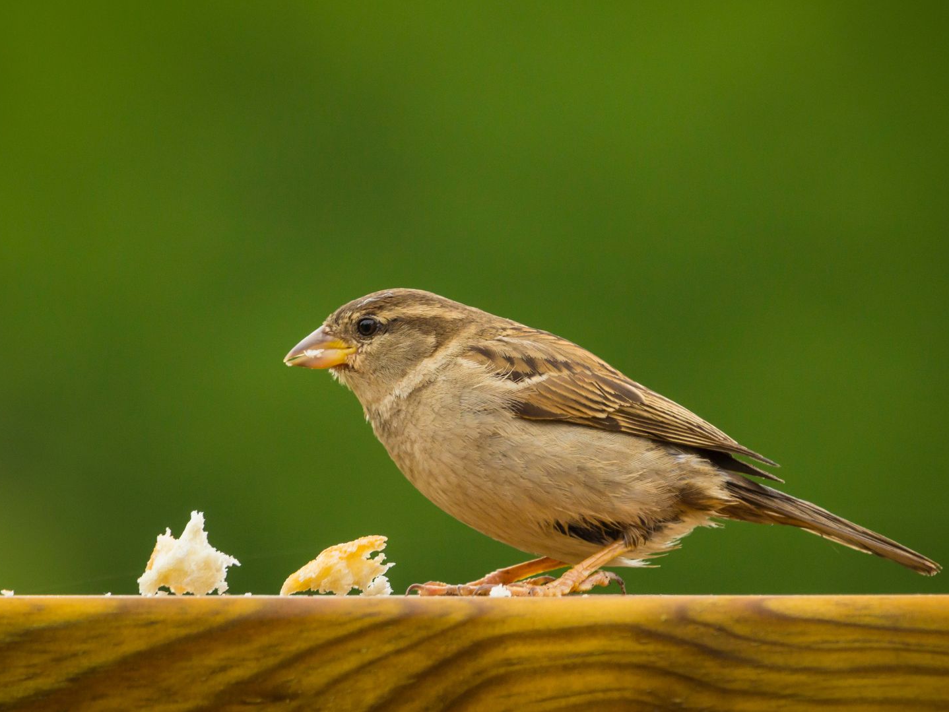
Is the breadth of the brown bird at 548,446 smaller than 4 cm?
Nope.
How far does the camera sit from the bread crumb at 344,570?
Roughly 0.352 m from the viewpoint.
